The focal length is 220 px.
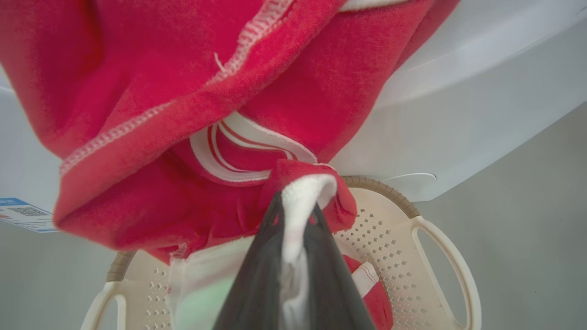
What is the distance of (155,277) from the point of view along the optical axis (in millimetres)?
212

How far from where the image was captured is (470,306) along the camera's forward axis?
6.80 inches

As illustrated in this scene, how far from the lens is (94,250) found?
290 mm

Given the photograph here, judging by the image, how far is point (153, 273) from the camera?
211 mm

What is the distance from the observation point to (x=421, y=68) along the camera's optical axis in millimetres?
151

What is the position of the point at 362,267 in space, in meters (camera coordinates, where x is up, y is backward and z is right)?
(-0.116, -0.272, 0.084)

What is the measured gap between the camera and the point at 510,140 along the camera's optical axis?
19.6cm

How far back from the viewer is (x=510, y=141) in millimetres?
199

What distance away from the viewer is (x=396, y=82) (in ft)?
0.514

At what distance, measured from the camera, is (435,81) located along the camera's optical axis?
153 millimetres
